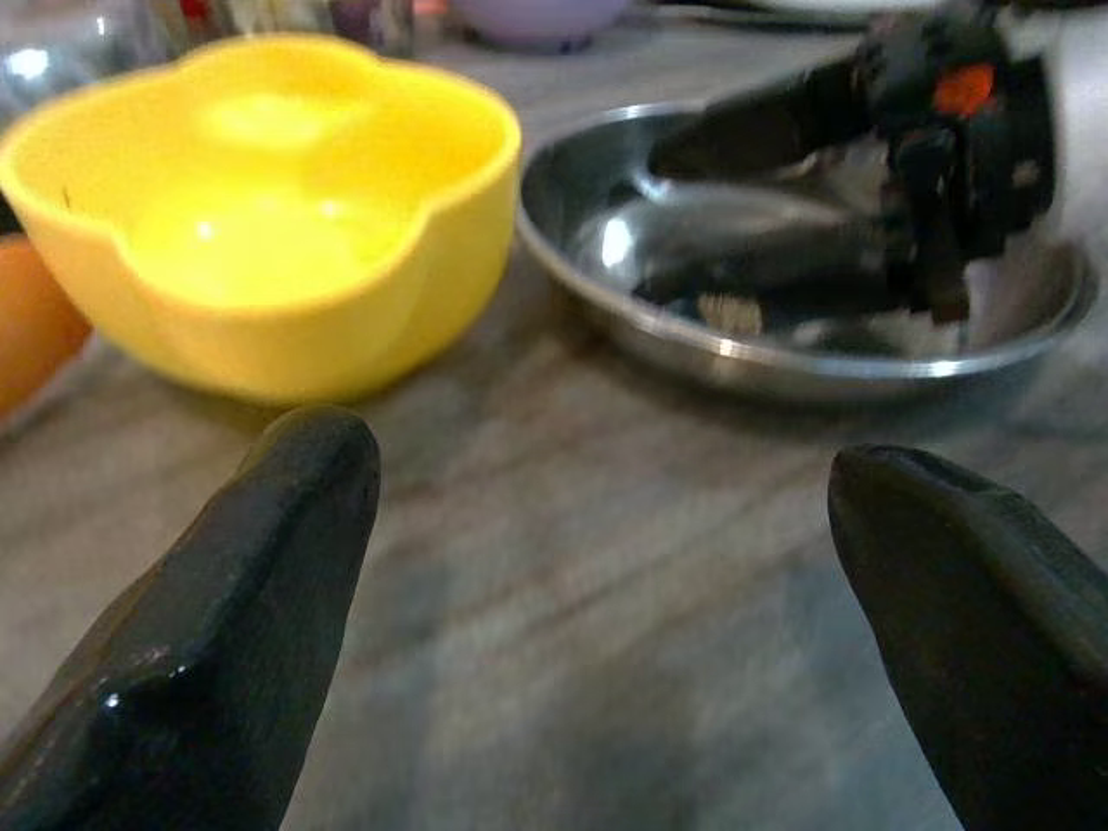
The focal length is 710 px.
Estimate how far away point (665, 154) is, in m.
0.24
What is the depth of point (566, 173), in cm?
22.7
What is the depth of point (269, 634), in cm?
6.4
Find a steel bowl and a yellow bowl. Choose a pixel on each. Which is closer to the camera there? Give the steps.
Steel bowl: at (727, 354), depth: about 15.8 cm
Yellow bowl: at (260, 225), depth: about 20.6 cm
Depths: 15.8 < 20.6
Closer: steel bowl
